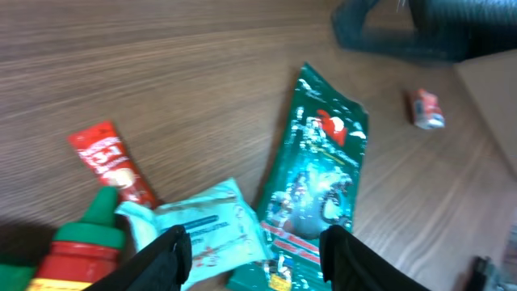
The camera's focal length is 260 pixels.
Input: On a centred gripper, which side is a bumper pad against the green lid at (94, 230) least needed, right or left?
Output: right
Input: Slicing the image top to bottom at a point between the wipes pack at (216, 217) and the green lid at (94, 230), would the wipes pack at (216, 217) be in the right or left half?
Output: right
